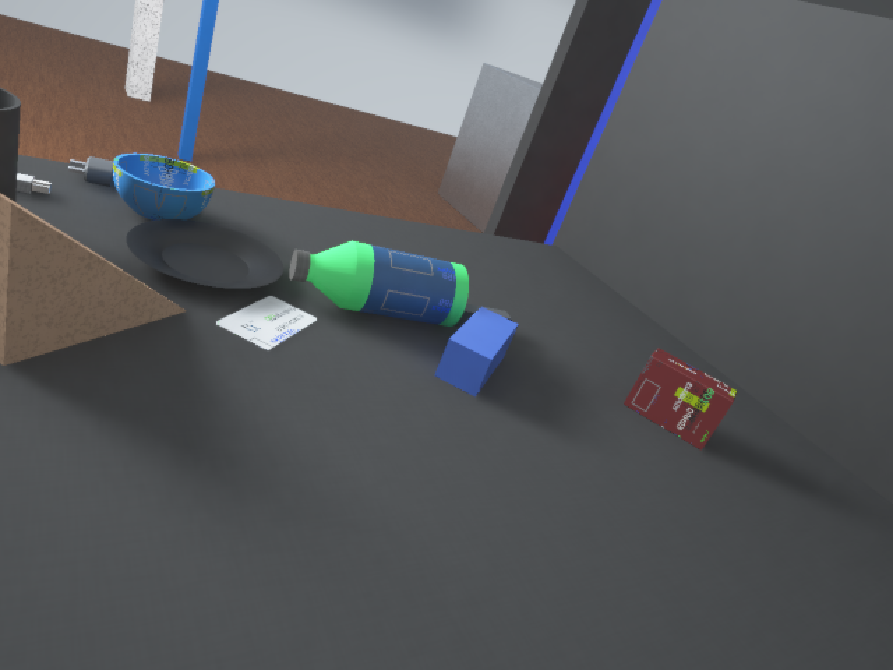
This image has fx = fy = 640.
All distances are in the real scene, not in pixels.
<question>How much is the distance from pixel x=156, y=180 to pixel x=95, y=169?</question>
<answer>Roughly 6.1 centimetres</answer>
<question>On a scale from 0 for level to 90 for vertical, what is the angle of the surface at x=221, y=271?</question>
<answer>Roughly 0 degrees</answer>
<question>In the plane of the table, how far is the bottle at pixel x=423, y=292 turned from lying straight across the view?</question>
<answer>Roughly 18 degrees</answer>
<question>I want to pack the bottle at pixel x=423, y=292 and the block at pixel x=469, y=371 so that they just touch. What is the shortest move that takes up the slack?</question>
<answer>Roughly 1.3 centimetres</answer>
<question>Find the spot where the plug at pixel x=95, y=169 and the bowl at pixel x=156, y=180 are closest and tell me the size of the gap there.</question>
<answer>Roughly 2.0 centimetres</answer>
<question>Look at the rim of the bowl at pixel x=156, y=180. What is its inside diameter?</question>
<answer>Roughly 9.2 centimetres</answer>
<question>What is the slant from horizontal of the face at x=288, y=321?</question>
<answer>Roughly 0 degrees</answer>
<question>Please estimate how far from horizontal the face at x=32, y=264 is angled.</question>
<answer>Roughly 90 degrees</answer>
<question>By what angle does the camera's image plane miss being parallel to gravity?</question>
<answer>Roughly 25 degrees</answer>
